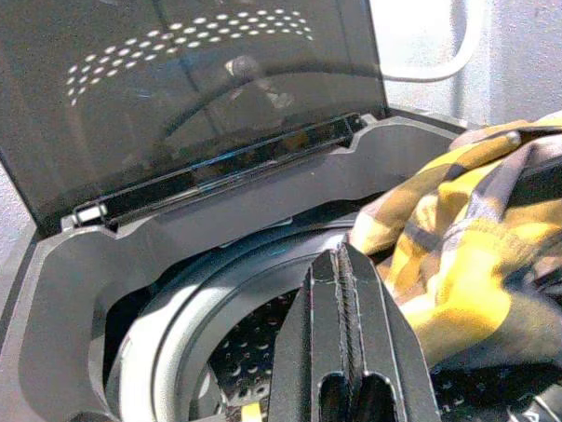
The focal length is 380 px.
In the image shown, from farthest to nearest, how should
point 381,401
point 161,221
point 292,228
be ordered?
point 292,228, point 161,221, point 381,401

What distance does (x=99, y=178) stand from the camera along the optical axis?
1.336 ft

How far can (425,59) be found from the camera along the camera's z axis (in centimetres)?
64.6

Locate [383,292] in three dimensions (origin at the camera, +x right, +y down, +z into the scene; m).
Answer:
(0.023, 0.019, 0.085)

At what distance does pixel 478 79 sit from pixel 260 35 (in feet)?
1.616

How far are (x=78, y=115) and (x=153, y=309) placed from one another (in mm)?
242

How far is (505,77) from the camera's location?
716mm

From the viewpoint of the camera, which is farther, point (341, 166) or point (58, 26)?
point (341, 166)

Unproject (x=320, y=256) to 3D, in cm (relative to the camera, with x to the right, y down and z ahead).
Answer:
(1.0, 1.2, 10.0)

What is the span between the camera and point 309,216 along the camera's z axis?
52.8 cm

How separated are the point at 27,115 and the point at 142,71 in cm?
11.6

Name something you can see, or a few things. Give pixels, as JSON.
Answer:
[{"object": "perforated drum", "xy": [244, 356]}]

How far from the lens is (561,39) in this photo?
0.659 m

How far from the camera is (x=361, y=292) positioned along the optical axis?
8.5 centimetres

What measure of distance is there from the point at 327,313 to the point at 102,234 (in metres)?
0.371

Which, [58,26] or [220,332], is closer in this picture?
[58,26]

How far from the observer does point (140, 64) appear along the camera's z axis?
0.379 m

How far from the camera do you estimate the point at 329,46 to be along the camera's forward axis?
1.456 ft
